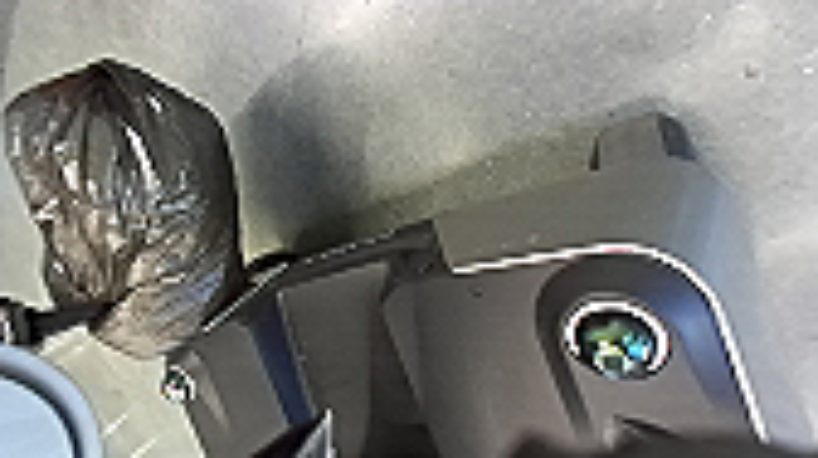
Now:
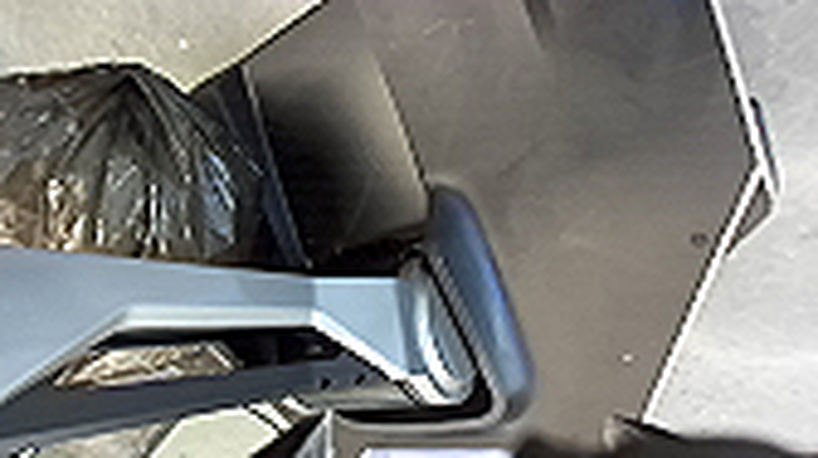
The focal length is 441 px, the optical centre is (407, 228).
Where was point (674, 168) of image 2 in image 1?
out of view
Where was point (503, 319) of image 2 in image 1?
out of view
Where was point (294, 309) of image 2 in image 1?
out of view
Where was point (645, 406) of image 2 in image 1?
out of view
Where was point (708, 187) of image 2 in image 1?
out of view
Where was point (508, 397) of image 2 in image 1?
out of view
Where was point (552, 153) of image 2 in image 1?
out of view
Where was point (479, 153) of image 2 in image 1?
out of view
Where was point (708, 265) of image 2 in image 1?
out of view
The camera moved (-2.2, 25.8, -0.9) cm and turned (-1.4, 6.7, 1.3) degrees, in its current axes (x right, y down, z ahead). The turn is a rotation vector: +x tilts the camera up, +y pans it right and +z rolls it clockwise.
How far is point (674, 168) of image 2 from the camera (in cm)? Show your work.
Match in image 1: out of view, so can't triangulate
Depth by eye ≈ 30.1 cm
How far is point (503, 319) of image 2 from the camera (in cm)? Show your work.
Match in image 1: out of view, so can't triangulate
Depth by eye ≈ 36.8 cm
